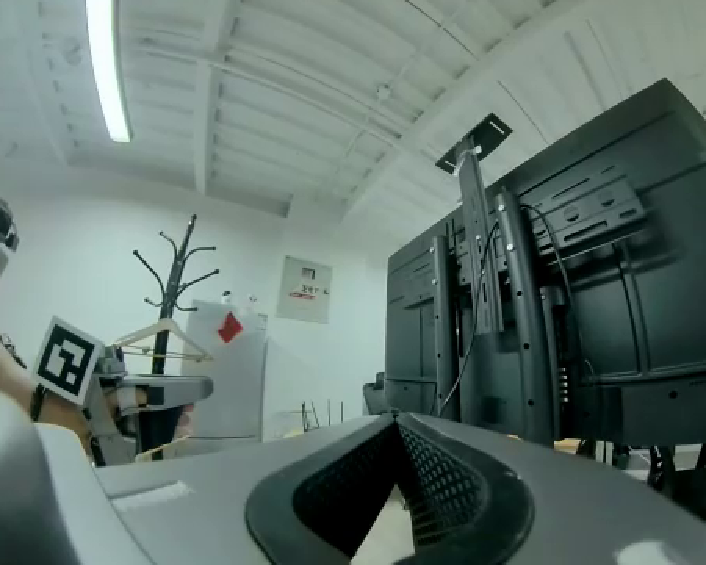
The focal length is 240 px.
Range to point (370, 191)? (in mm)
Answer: 2143 millimeters
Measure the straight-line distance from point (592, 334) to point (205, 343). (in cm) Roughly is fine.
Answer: 175 centimeters
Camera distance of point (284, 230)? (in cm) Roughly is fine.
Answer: 232 centimeters
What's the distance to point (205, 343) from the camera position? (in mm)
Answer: 1372 millimeters
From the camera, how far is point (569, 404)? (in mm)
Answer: 274 millimeters
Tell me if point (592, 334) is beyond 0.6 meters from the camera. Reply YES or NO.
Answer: NO
